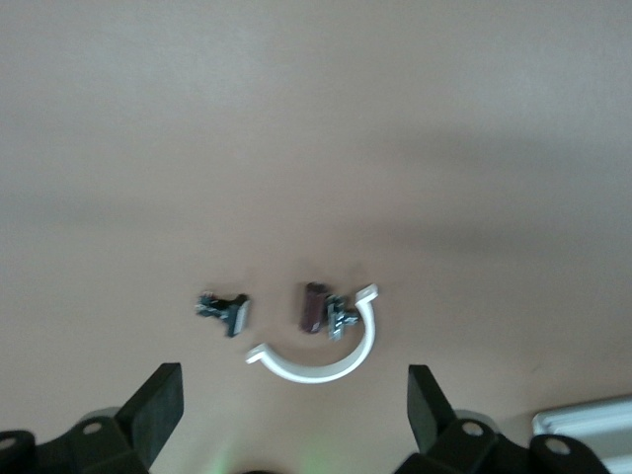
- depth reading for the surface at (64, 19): 395 mm
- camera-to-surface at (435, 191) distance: 451 mm
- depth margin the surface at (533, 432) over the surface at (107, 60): 167 mm
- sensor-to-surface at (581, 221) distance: 460 mm
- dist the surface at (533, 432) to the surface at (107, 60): 753 mm
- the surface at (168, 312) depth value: 515 mm
